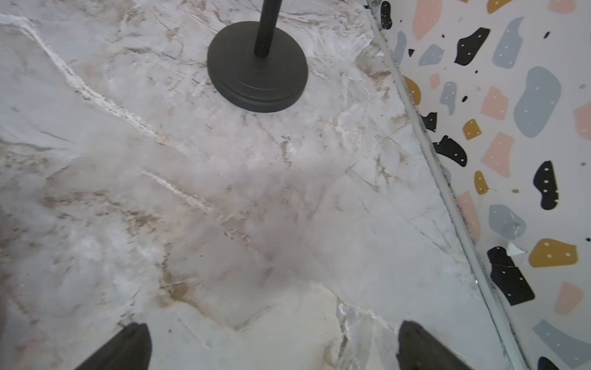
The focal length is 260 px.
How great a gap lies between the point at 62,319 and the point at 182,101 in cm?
19.0

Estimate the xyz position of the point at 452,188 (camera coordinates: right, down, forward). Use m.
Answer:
(0.203, 0.004, 0.360)

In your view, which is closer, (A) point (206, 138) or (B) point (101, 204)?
(B) point (101, 204)

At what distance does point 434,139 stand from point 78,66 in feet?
1.397

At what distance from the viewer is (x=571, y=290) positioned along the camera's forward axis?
25.9cm

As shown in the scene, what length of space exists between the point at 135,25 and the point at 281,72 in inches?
6.54

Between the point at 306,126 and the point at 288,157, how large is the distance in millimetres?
42

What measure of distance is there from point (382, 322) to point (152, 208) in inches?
8.33

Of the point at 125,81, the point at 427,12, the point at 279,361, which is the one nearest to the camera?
the point at 279,361

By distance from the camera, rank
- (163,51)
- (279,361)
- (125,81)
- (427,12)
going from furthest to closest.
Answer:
(427,12) → (163,51) → (125,81) → (279,361)

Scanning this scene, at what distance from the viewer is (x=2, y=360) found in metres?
0.148

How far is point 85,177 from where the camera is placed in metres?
0.201

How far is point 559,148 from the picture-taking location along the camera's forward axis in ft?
0.861

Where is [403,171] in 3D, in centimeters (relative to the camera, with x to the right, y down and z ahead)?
(11.5, -1.3, 29.3)

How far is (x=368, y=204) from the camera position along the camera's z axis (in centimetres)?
26.6

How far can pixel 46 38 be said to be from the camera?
0.236 meters

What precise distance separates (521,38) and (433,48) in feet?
0.324

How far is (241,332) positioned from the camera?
19.2cm

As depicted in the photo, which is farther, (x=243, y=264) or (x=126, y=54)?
(x=126, y=54)

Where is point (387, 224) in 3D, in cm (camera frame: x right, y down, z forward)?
(8.9, 3.6, 26.3)

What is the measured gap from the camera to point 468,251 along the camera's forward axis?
283 mm

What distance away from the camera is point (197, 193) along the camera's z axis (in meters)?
0.222

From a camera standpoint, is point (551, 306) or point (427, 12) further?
point (427, 12)
